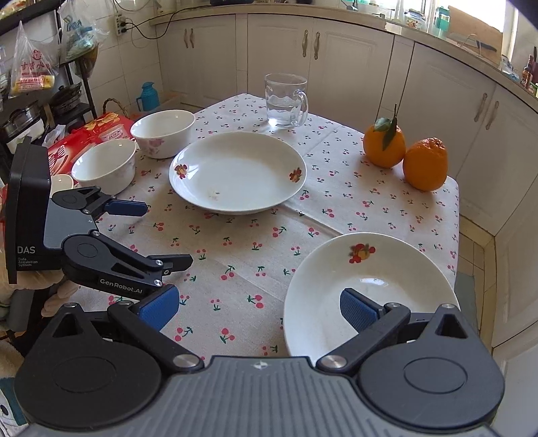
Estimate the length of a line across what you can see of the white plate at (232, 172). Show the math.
True span ~ 17.9 cm
Edge pixels: (169, 173), (306, 173)
Span in pixels = 306 - 169 = 137 px
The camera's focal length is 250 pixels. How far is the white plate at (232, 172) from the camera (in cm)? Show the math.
Distance = focal length * true span / span in pixels = 250 * 17.9 / 137 = 32.7 cm
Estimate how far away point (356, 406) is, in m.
0.038
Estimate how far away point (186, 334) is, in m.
0.209
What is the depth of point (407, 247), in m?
0.232
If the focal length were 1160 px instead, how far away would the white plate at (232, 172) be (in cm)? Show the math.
Distance = focal length * true span / span in pixels = 1160 * 17.9 / 137 = 151.6 cm
